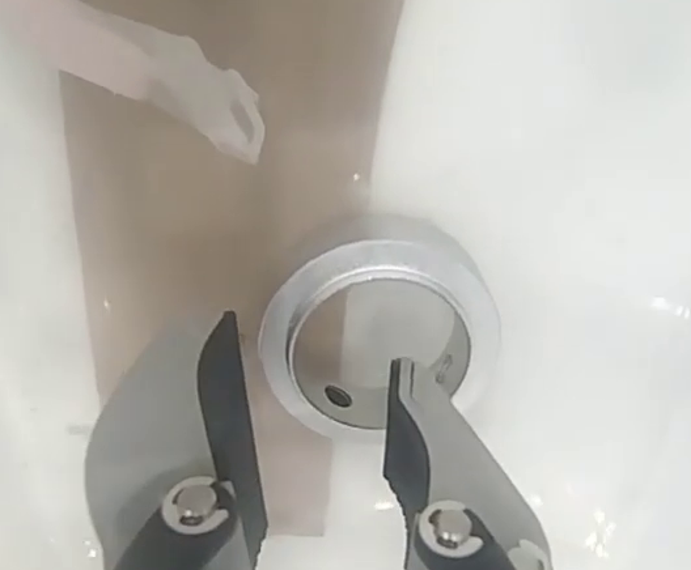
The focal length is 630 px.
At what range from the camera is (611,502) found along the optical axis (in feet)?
0.558

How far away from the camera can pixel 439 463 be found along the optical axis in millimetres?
103

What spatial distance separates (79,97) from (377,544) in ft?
0.450

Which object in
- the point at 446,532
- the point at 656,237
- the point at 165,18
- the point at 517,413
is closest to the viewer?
the point at 446,532

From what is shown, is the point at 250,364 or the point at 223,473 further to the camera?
the point at 250,364

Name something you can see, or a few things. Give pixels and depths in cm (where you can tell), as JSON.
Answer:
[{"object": "silver metal ring", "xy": [376, 315]}, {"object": "whitish plastic clip", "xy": [144, 68], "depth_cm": 11.8}]

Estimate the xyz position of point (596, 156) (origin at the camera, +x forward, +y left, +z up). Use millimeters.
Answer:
(128, -49, 25)

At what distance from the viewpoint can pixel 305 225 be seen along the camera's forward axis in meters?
0.132

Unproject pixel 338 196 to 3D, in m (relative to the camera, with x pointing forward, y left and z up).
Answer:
(0.129, 0.001, 0.017)

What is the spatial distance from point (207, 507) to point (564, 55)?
0.327ft

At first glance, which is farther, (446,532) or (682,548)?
(682,548)

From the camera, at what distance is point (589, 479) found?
0.545 ft

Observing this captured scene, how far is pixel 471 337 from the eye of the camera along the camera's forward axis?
0.131m

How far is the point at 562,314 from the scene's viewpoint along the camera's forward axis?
0.143 meters

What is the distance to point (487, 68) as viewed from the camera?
4.73 inches

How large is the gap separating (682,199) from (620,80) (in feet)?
0.095

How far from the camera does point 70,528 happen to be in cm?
17.0

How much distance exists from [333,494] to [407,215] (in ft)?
0.265
